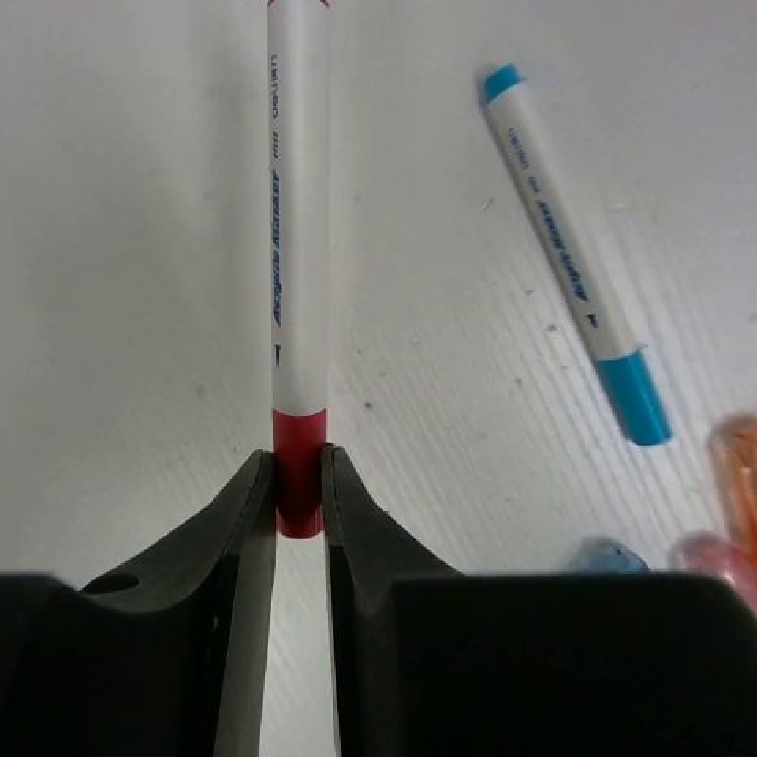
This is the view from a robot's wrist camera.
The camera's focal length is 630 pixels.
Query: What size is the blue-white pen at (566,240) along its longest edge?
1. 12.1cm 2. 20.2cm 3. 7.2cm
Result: 1
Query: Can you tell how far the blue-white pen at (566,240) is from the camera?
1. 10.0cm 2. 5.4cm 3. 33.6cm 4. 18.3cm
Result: 4
